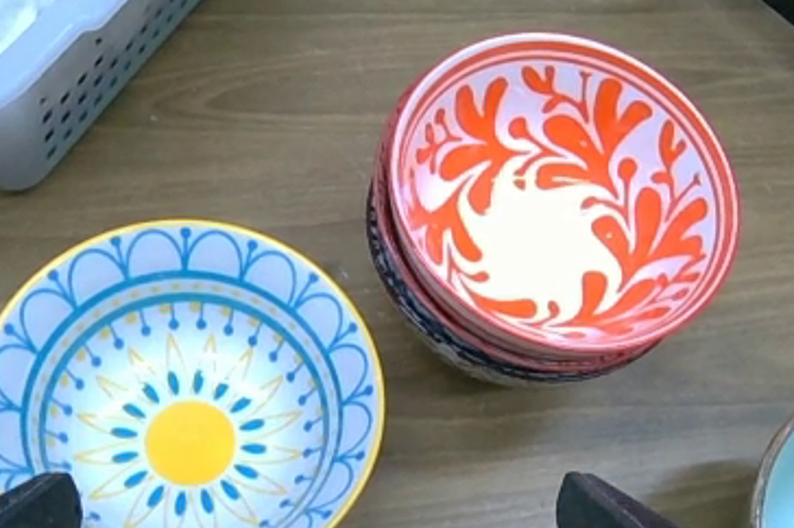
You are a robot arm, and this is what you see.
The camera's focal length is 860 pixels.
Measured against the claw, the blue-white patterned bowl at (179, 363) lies left.
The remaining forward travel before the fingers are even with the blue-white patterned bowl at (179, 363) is 12 centimeters.
